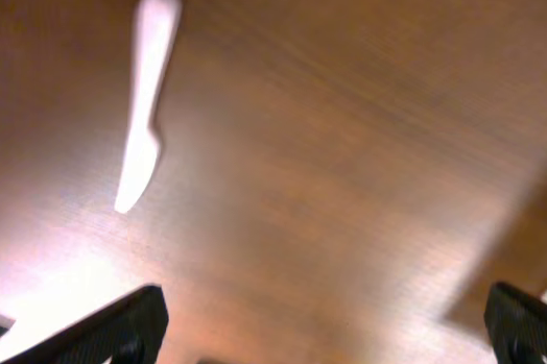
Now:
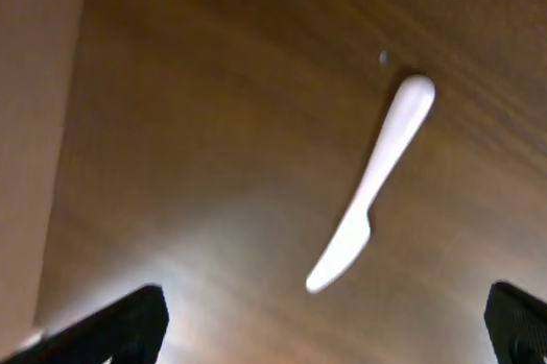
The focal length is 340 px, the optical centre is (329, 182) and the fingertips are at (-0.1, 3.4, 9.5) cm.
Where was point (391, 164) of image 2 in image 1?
[157, 75]
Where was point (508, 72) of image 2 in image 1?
out of view
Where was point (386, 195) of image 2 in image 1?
[164, 107]
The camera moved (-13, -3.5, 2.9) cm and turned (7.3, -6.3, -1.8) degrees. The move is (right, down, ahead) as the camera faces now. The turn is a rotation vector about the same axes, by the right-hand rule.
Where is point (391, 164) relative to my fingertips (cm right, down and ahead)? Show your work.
Match in image 1: (157, 75)
Lens distortion: small
With the camera's turn undone = (157, 75) rotated by (-7.3, 6.3, 1.8) degrees = (209, 120)
Shift in x = 209 - 391 = -182 px
Pixels from centre = 209 - 329 = -120 px
Depth = (focal length × move right - pixels from centre × move ahead) / shift = (340 × (-13) - (-120) × 2.9) / (-182) = (-4420 - (-348)) / (-182) = -4072 / (-182) = 22.4 cm
Right of the camera = (x - centre x) × depth / focal length = (391 - 329) × 22.4 / 340 = 4.1 cm
Down from the camera = (y - centre y) × depth / focal length = (164 - 182) × 22.4 / 340 = -1.2 cm
Offset = (right, down, depth) - fingertips = (4.1, -1.2, 22.4) - (-0.1, 3.4, 9.5) = (4.2, -4.6, 12.9) cm
Between the fingers? no
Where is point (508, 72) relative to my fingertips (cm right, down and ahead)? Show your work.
Match in image 1: out of view, so can't triangulate
Depth by eye ≈ 19.5 cm
Right of the camera ≈ 10.4 cm
Down from the camera ≈ -6.4 cm
Offset = (right, down, depth) - fingertips = (10.4, -6.4, 19.5) - (-0.1, 3.4, 9.5) = (10.5, -9.8, 10.0) cm
Between the fingers? no
